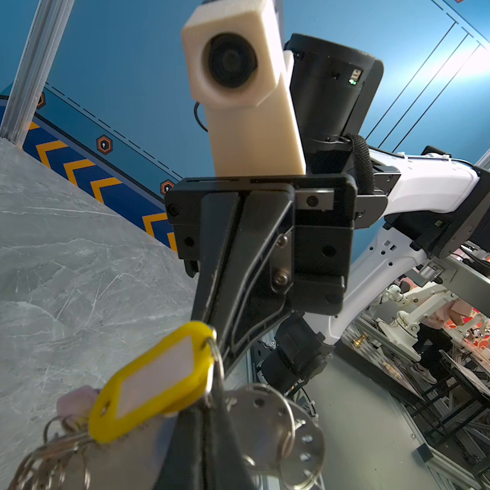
<question>Estimate the actual length of the yellow key tag. Reply in plain English.</question>
<answer>Looks like 44 millimeters.</answer>
<question>Where along the depth axis is the yellow key tag, counting from the camera? Reply in plain English.</question>
<answer>Roughly 82 millimeters from the viewpoint.</answer>
